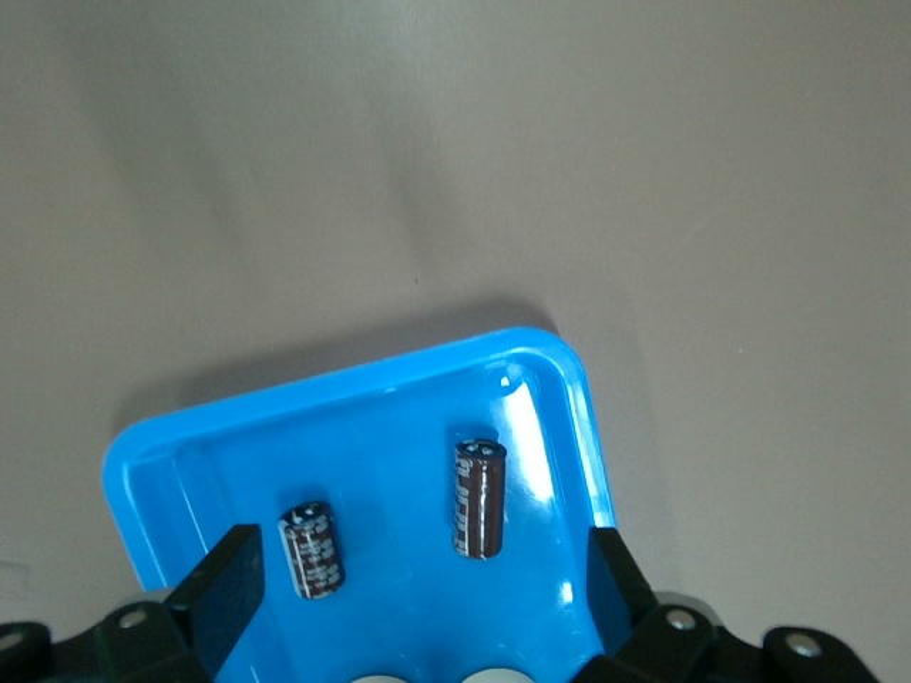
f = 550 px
### What's the lateral misalignment of the dark brown cylindrical capacitor at (478, 456) relative to the jaws?
(A) left by 2 centimeters
(B) right by 2 centimeters
B

### Does the blue tray at (362, 437) lie on the left-hand or right-hand side of the gripper?
(A) left
(B) right
A

### Teleop check — nudging the hand 30 centimeters forward, would it still be short of the dark brown cylindrical capacitor at (478, 456)?
(A) Yes
(B) No
B

